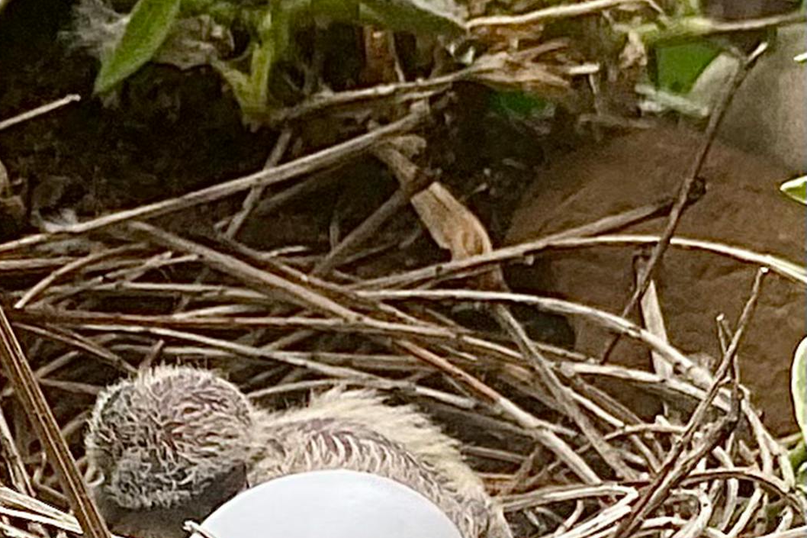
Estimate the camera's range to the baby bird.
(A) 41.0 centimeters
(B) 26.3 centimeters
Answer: (B)
